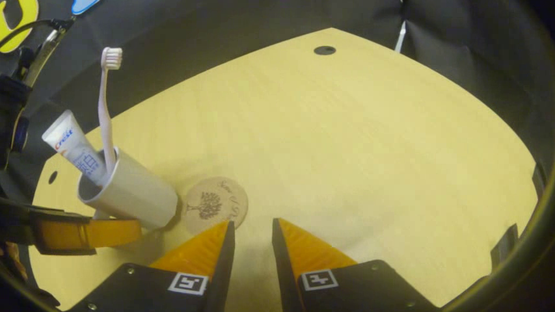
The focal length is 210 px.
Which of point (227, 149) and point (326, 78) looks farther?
point (326, 78)

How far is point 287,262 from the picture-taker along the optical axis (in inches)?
3.95

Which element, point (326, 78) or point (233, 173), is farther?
point (326, 78)

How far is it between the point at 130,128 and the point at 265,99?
337mm

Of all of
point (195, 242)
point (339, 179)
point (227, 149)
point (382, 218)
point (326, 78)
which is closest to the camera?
point (195, 242)

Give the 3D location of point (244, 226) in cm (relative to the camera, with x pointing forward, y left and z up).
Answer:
(23.0, 3.6, -9.4)

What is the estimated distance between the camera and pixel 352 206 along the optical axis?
220 mm

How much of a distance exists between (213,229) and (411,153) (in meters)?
0.252

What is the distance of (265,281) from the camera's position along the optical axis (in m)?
0.184

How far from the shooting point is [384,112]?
291 millimetres

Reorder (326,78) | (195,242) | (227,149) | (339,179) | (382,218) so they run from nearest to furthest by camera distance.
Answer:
(195,242), (382,218), (339,179), (227,149), (326,78)

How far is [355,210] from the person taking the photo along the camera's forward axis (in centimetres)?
21.7

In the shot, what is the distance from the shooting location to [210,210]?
0.248 m

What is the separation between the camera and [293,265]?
95 millimetres

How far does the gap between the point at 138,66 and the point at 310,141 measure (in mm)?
483

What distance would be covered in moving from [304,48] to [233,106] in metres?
0.276

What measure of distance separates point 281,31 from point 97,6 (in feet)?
1.701

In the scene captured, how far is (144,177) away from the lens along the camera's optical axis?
186 mm

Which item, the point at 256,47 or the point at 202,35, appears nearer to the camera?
the point at 202,35

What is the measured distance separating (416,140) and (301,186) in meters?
0.179

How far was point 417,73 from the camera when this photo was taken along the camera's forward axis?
1.075 ft

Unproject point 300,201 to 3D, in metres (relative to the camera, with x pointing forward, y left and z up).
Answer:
(0.238, -0.027, -0.060)

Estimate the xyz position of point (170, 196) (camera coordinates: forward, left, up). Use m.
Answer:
(0.218, 0.123, -0.058)
